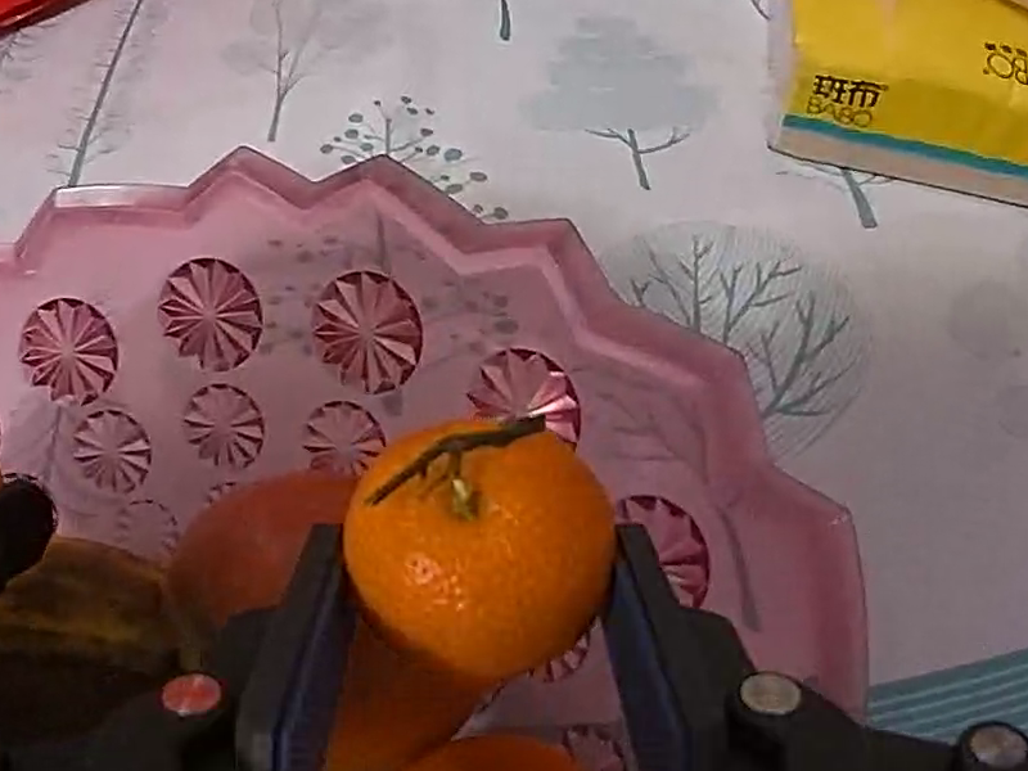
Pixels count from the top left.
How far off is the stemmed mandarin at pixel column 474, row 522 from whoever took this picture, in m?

0.100 m.

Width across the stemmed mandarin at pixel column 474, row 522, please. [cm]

3.8 cm.

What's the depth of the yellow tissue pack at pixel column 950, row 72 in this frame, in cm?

21.1 cm.

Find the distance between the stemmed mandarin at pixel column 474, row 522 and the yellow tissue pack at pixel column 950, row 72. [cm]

21.9 cm.

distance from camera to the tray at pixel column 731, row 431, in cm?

14.0 cm.

